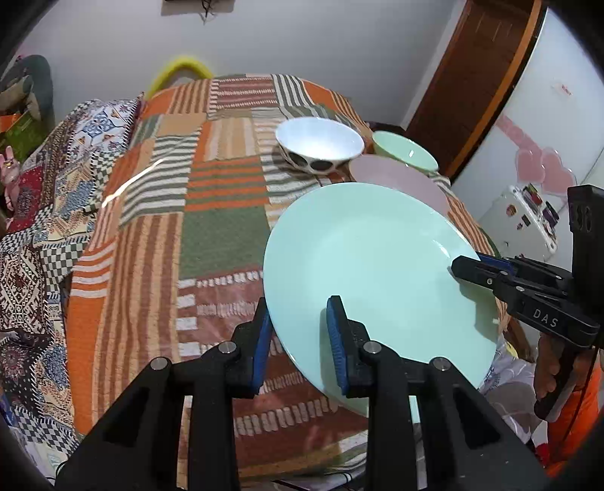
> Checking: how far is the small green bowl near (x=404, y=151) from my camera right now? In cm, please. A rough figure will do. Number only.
44
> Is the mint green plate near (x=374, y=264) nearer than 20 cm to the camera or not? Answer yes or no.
Yes.
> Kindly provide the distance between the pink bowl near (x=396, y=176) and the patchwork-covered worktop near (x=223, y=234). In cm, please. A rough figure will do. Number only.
28
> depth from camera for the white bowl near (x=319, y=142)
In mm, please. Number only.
399
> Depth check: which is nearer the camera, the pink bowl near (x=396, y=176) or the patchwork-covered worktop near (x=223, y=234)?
patchwork-covered worktop
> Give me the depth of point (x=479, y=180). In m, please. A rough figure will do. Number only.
1.09
